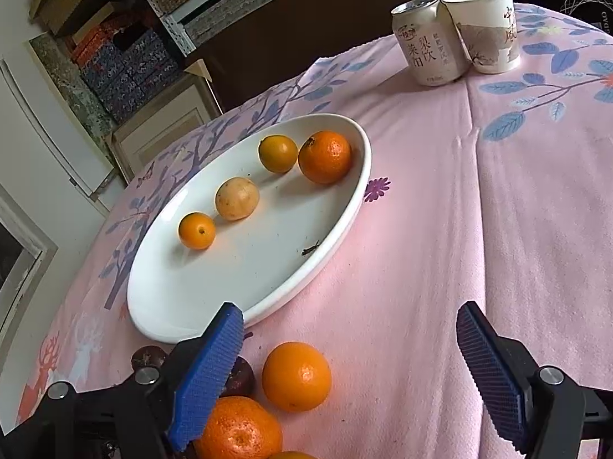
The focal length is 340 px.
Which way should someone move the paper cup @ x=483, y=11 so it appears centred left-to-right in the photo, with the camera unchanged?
Left
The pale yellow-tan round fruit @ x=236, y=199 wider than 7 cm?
No
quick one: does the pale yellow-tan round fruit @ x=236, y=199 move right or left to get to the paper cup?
Right
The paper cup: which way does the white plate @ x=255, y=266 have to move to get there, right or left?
Right
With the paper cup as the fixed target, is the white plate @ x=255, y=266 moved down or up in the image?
Up
